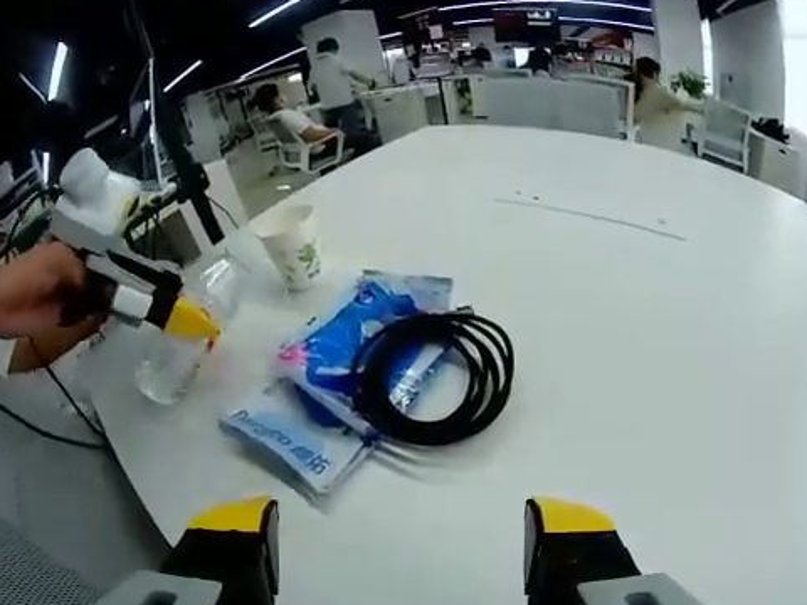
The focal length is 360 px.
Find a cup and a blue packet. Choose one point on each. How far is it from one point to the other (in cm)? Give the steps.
Cup: pixel (291, 236), depth ≈ 34.5 cm
Blue packet: pixel (332, 336), depth ≈ 30.0 cm
Gap across the image ≈ 11.8 cm
Depth gap = 34.5 - 30.0 = 4.5 cm
Straight-line distance = sqrt(gap across the image^2 + depth gap^2) = sqrt(11.8^2 + 4.5^2) = 12.6 cm
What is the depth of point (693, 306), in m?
0.257
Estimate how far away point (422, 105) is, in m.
3.039
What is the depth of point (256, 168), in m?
4.113
